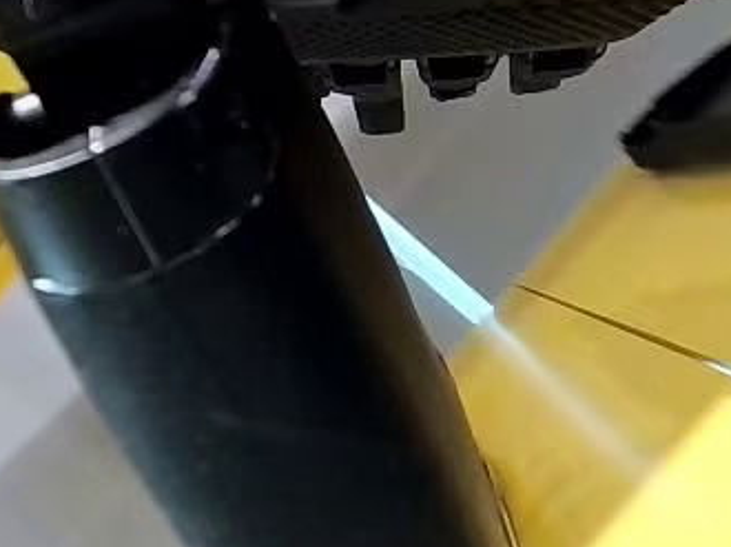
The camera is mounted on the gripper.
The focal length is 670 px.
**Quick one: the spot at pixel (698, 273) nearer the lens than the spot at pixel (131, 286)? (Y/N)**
N.

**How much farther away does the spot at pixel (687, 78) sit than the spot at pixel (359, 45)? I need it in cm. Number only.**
43.3

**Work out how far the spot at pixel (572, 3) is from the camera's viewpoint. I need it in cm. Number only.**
6.4

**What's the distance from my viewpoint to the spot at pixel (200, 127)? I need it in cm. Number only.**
5.0

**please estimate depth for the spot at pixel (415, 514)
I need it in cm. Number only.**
6.3

